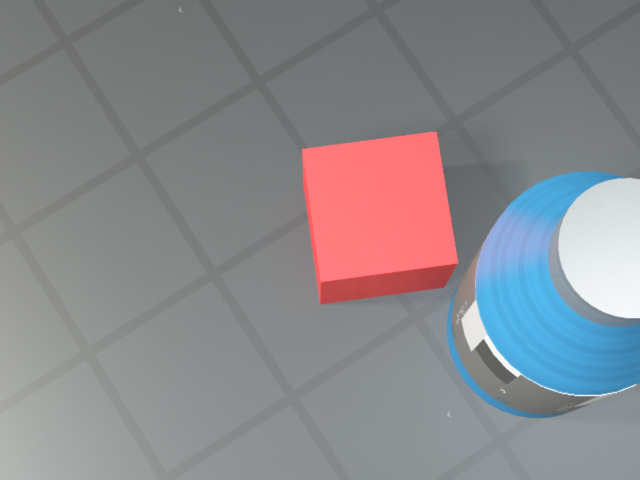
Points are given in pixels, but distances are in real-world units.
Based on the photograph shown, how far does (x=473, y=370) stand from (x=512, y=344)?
6.0 centimetres

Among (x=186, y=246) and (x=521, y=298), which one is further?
(x=186, y=246)

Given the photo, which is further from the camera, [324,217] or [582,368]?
[324,217]

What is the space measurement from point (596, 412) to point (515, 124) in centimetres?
9.2

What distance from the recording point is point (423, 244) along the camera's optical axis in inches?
13.88

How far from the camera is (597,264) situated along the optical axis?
0.268m

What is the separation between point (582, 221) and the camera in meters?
0.270

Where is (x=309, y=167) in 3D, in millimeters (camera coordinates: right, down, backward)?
(-3, -20, -357)

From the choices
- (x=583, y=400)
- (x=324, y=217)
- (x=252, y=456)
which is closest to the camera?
(x=583, y=400)

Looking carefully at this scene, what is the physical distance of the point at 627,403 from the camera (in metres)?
0.381

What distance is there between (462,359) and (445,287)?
0.101ft

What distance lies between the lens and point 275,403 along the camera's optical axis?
1.250 ft

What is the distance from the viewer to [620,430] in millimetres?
380

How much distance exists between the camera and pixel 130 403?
38.1 cm

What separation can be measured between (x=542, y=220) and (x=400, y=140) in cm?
7.6

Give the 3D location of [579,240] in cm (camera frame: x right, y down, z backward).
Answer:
(5.4, 0.0, -26.9)

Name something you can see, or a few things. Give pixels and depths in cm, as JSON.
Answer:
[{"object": "block", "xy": [378, 217], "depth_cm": 35.4}]

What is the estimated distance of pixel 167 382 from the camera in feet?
1.254
